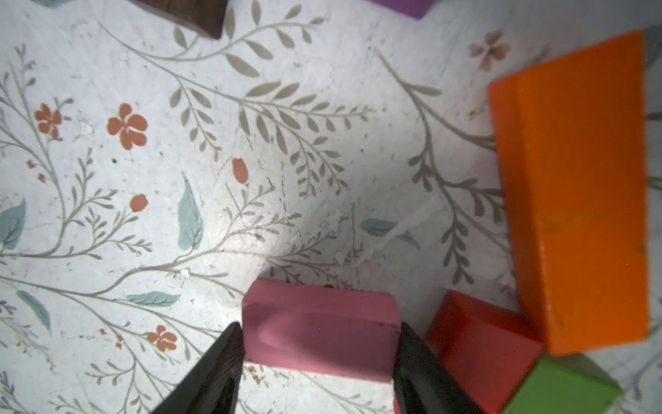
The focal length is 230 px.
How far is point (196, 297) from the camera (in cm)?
10.9
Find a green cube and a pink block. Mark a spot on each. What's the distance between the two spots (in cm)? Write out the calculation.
Green cube: pixel (555, 390), depth ≈ 8.3 cm
Pink block: pixel (311, 328), depth ≈ 8.8 cm
Difference in the image plane ≈ 8.9 cm
Depth difference = 8.8 − 8.3 = 0.5 cm
Total distance = √(difference in the image plane² + depth difference²) = √(8.9² + 0.5²) = 8.9 cm
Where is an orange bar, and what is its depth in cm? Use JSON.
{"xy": [569, 107], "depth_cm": 6.3}
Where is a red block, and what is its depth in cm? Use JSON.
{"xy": [483, 342], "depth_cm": 8.0}
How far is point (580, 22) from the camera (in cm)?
6.9
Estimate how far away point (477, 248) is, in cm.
8.9
